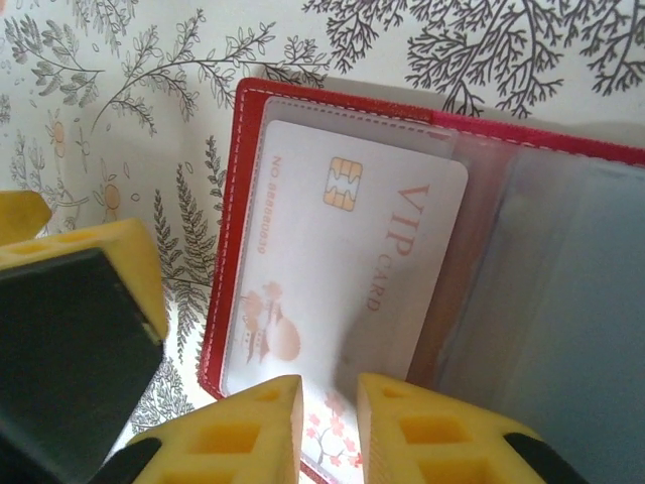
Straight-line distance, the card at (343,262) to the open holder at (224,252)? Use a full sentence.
The actual distance between the card at (343,262) and the open holder at (224,252) is close to 1.9 inches.
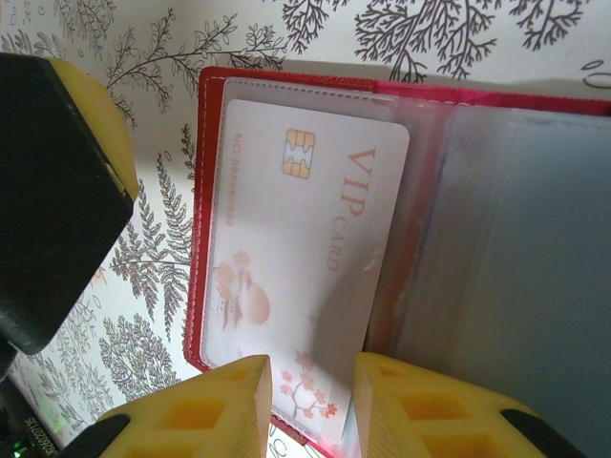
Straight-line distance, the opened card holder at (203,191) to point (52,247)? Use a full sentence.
The actual distance between the opened card holder at (203,191) and point (52,247) is close to 2.3 inches.
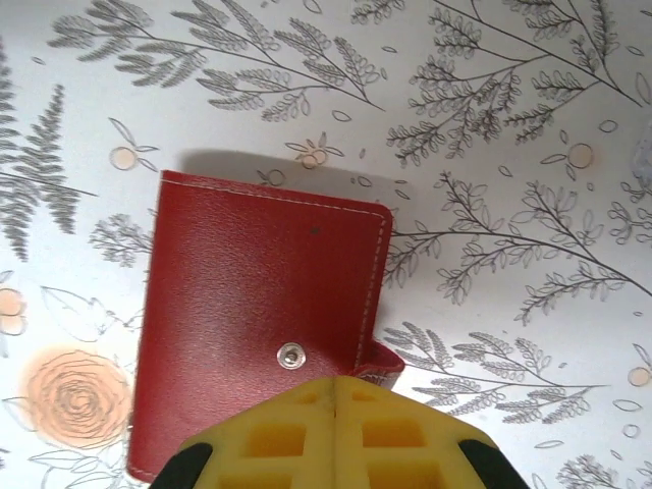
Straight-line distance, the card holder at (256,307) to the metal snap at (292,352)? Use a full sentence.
The actual distance between the card holder at (256,307) and the metal snap at (292,352) is close to 0.8 inches.
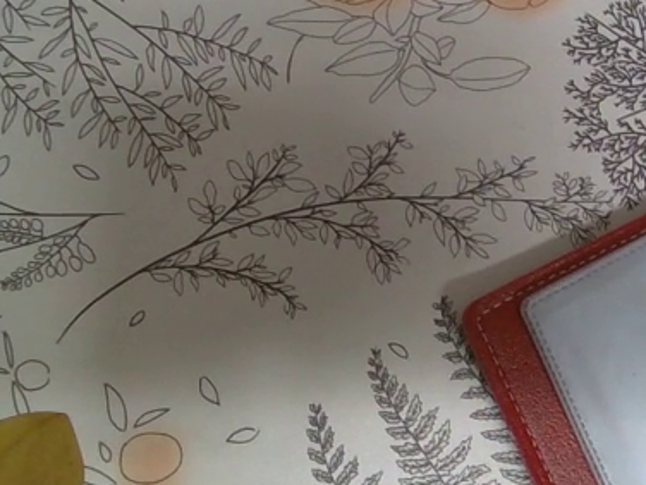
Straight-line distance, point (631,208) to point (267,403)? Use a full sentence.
The actual distance between point (631,208) and point (267,403) is close to 3.9 inches.
